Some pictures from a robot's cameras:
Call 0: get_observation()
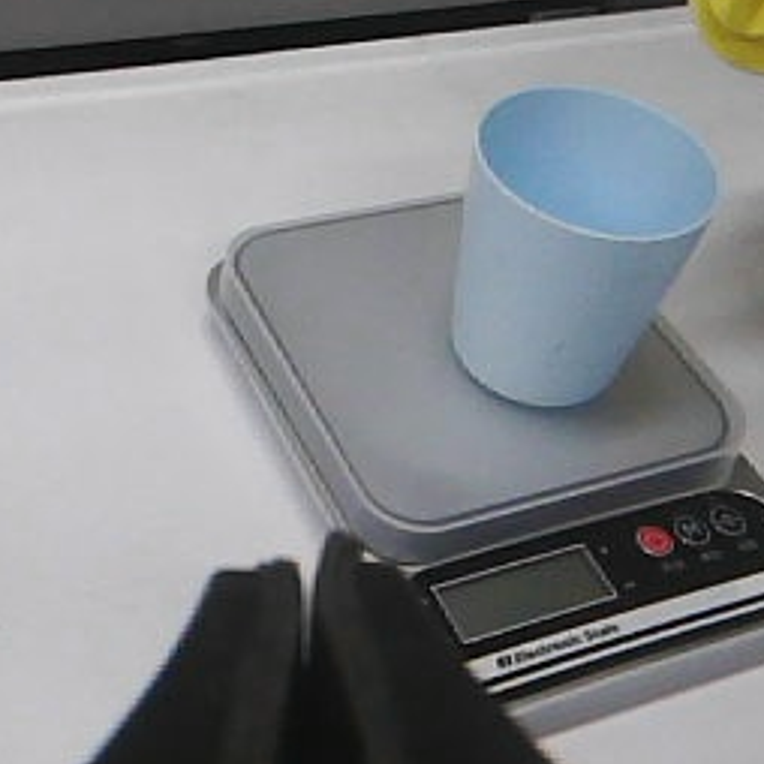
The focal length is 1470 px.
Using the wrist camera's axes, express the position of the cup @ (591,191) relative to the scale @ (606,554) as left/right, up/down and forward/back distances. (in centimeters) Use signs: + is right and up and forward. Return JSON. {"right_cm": 0.0, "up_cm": 11.5, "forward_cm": 2.1}
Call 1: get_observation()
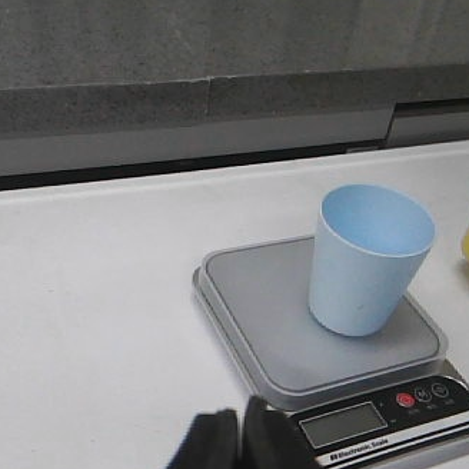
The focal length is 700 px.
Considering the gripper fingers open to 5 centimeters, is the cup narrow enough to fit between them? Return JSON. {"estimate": false}
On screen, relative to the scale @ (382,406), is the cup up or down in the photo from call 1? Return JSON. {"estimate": "up"}
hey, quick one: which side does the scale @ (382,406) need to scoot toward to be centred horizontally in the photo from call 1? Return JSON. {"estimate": "left"}
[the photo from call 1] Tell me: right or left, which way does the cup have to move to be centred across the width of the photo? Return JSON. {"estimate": "left"}
